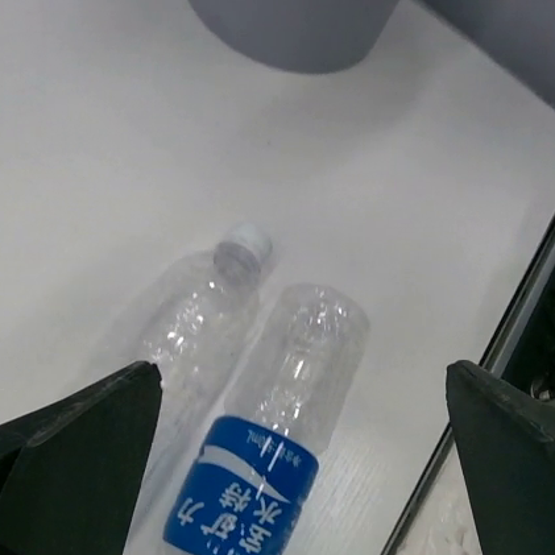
> What side-to-side motion aligns the claw with the blue label?
[1] left by 3.7 cm
[2] right by 3.7 cm
1
